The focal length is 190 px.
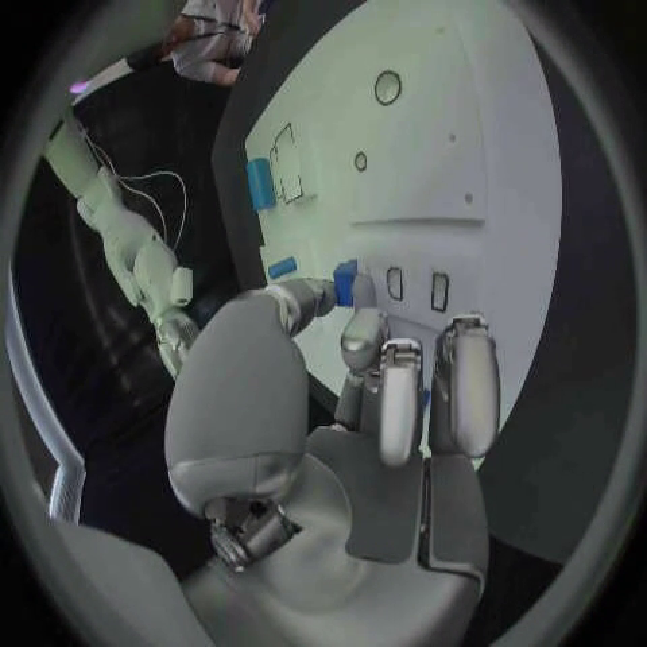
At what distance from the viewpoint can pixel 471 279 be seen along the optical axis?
0.10m

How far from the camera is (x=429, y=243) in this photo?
0.366ft

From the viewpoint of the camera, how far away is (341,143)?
0.13m

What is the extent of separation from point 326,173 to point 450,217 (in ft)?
0.40

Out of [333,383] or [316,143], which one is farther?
[333,383]

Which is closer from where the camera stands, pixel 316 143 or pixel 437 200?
pixel 437 200

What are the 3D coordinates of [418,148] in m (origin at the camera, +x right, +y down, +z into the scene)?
(0.060, -0.090, 0.088)

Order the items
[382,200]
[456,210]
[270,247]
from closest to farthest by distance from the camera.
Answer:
[456,210]
[382,200]
[270,247]

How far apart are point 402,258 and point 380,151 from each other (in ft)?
0.22

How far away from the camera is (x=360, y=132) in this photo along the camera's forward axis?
11.2cm

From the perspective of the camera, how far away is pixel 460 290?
0.10m

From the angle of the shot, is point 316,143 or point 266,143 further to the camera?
point 266,143

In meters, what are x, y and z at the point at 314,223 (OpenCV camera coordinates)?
(-0.013, -0.091, 0.196)

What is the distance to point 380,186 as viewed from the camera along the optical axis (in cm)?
12.0

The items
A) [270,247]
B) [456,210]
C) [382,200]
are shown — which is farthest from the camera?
[270,247]

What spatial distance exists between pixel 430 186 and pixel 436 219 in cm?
1.9

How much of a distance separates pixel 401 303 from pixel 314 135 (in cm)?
15.7

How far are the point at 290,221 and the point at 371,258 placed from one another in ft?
0.45

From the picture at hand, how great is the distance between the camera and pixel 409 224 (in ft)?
0.40

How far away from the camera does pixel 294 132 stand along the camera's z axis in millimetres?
146

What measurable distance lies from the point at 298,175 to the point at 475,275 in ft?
0.57

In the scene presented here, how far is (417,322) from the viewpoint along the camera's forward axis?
139 mm

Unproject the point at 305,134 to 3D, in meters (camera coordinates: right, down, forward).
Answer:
(-0.022, -0.155, 0.149)
